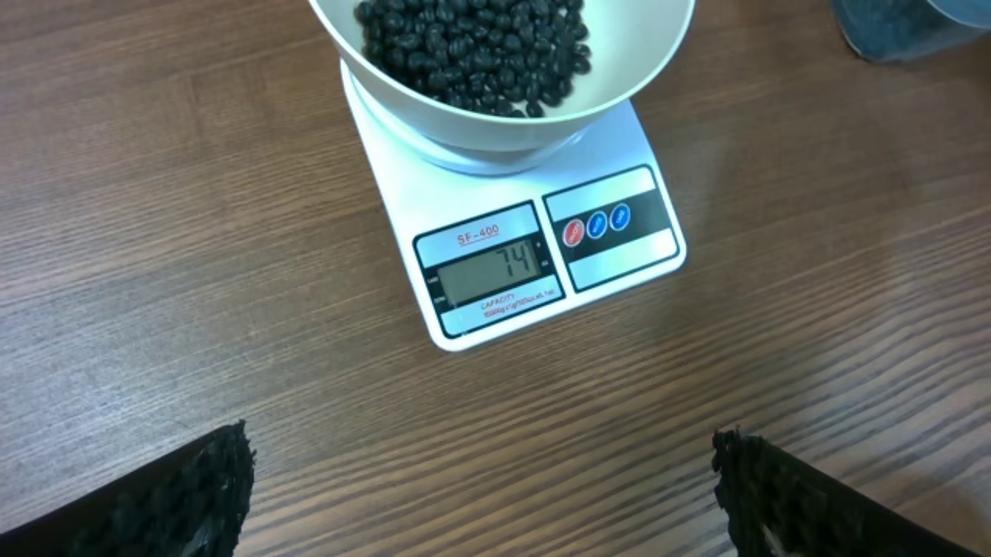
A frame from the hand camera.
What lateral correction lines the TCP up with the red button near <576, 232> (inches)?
right 1.7 in
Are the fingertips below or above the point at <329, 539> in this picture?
above
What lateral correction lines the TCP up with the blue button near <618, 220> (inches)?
right 2.6 in
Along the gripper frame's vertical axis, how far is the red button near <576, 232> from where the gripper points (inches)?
down 1.0 in
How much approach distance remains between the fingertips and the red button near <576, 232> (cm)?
about 18.4 cm
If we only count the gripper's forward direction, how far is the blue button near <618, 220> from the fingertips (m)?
about 0.192 m
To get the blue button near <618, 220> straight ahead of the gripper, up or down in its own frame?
down
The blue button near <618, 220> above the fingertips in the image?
yes
